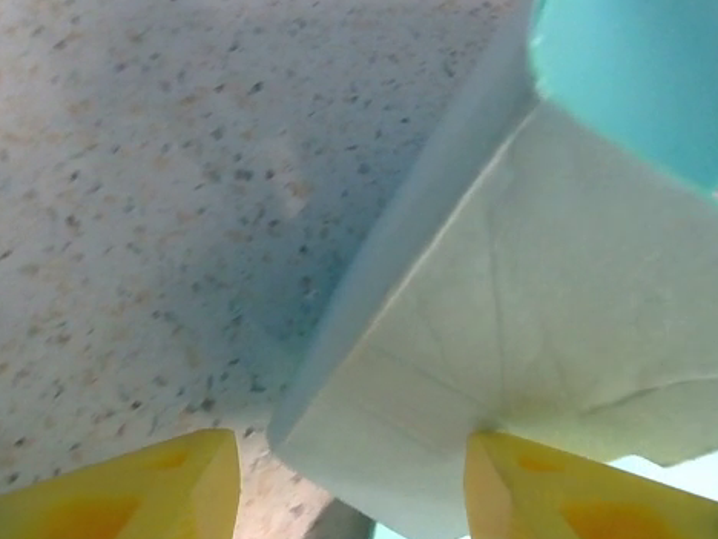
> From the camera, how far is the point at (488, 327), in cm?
8.0 cm
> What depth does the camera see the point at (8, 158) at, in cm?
12.4 cm
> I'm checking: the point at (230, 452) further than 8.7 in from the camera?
No
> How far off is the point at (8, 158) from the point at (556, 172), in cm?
11.5 cm
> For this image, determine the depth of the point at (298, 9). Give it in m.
0.181 m
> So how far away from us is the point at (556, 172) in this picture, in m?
0.062 m
